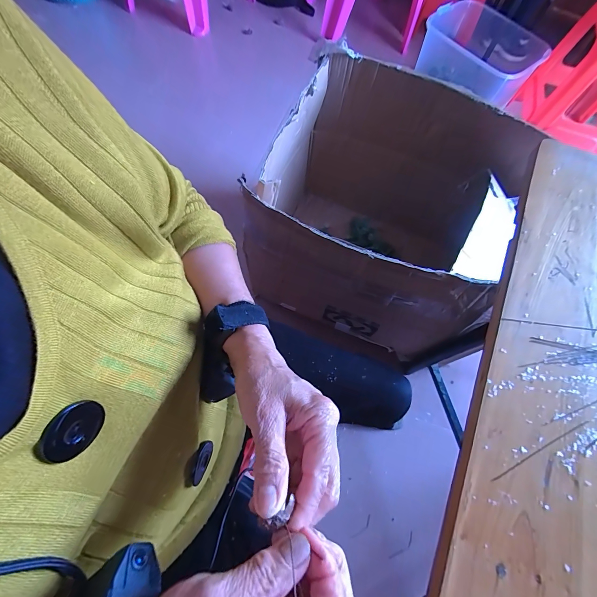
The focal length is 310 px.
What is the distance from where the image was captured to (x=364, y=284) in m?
0.632

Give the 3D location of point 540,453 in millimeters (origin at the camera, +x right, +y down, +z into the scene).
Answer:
(192, 123, 248)

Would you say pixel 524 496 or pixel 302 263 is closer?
pixel 524 496

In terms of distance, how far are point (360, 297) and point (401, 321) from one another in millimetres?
133

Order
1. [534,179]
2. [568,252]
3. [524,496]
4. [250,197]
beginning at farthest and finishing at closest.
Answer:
[250,197] > [534,179] > [568,252] > [524,496]

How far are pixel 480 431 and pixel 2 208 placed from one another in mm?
345

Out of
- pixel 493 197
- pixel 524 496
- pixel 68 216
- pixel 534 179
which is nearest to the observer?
pixel 68 216

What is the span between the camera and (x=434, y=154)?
0.913 m

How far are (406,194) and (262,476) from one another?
1.072 metres

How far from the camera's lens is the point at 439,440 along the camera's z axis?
902 millimetres

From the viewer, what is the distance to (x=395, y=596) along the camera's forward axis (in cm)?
74.6

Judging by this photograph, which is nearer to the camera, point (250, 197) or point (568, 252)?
point (568, 252)

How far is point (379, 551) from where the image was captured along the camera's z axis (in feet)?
2.616

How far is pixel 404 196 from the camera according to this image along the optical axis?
3.560 ft

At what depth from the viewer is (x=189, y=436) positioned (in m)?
0.266

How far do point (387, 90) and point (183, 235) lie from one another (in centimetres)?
75.2

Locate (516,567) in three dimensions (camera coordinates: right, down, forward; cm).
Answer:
(15.3, 18.9, 22.0)

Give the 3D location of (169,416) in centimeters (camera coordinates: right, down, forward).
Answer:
(-10.6, 9.7, 25.5)

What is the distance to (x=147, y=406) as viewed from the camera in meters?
0.229

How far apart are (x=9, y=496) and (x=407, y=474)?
927 millimetres

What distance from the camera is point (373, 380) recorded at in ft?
1.635

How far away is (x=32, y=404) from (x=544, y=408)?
1.188 ft

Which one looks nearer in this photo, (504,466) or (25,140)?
(25,140)
